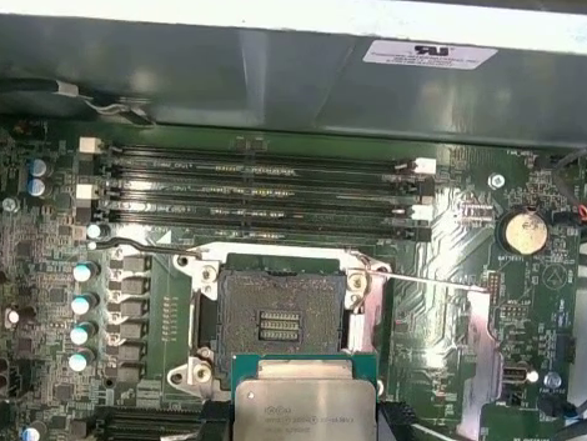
camera range to the point at (x=252, y=362) ... 0.15 m.
farthest of the point at (x=232, y=3) and the point at (x=507, y=160) ... The point at (x=507, y=160).
camera range to the open socket near (x=279, y=311) ... 0.23 m.
camera-to-point at (x=207, y=149) distance ... 0.23 m.
